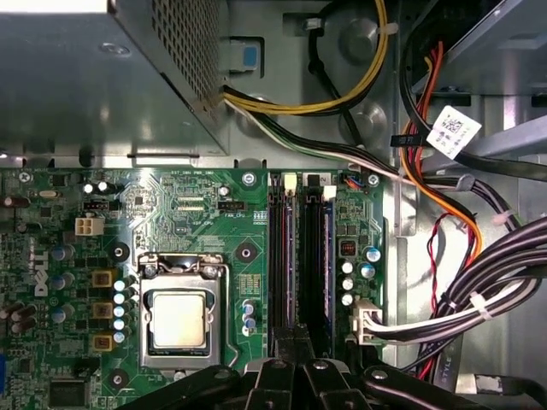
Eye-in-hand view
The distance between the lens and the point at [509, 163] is 0.122 m.
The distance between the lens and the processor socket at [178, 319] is 0.191 m.
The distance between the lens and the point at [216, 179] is 0.199 m.
